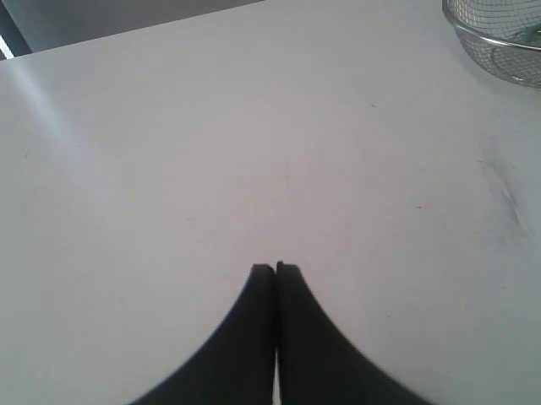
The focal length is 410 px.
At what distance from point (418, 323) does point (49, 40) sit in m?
1.080

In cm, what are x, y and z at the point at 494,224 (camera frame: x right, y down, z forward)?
(15.2, 2.8, 28.4)

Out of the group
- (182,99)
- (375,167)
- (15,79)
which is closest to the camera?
(375,167)

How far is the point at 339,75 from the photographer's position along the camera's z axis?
466 mm

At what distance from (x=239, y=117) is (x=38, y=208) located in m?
0.211

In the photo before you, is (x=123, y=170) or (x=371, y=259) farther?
(x=123, y=170)

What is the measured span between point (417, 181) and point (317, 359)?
279 mm

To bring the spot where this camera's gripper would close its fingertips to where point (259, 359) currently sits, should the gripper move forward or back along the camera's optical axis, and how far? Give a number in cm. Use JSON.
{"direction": "back", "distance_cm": 4.8}

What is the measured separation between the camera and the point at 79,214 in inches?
14.47

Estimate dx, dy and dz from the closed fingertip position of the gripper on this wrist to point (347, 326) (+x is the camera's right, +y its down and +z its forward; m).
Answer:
(0.044, 0.053, 0.127)

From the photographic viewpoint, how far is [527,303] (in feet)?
0.783

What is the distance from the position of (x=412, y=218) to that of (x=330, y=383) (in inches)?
9.99

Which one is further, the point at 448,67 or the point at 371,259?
the point at 448,67

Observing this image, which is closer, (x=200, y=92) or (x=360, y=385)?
(x=360, y=385)

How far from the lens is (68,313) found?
0.289 metres

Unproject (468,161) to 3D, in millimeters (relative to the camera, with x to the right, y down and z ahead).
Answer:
(159, -18, 334)

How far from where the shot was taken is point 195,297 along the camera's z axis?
0.280m

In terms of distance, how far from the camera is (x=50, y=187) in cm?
40.6

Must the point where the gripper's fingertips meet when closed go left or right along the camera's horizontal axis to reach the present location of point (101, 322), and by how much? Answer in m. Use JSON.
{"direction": "left", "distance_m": 0.113}

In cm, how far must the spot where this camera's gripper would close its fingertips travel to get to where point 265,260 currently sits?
17.6

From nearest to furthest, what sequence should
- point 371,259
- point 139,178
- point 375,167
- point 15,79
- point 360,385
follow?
point 360,385 < point 371,259 < point 375,167 < point 139,178 < point 15,79

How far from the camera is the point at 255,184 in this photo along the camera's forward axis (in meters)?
0.358

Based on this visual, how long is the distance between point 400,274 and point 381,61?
0.287m

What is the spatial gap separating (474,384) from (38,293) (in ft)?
0.949

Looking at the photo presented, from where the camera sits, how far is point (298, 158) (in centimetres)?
37.4

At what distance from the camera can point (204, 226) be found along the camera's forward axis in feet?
1.082

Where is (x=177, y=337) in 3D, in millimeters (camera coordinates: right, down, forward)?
(-57, 96, 261)
